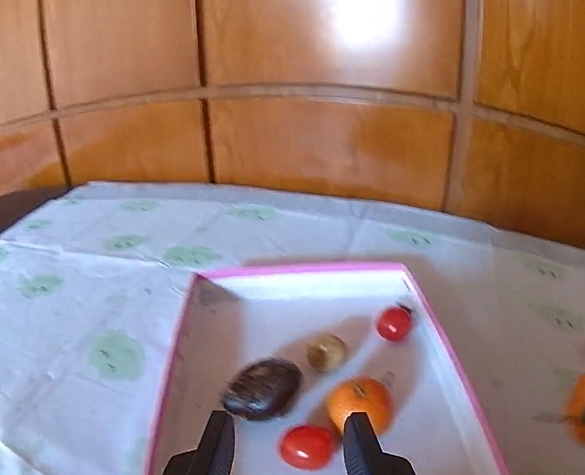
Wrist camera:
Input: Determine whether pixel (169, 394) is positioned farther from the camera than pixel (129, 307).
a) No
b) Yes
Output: a
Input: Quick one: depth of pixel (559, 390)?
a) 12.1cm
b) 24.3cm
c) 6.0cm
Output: b
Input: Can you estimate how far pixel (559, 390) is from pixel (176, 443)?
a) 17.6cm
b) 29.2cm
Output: b
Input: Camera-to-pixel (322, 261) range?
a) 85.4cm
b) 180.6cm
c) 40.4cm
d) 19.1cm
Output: c
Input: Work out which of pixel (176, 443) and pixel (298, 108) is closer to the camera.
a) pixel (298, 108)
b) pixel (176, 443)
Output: b
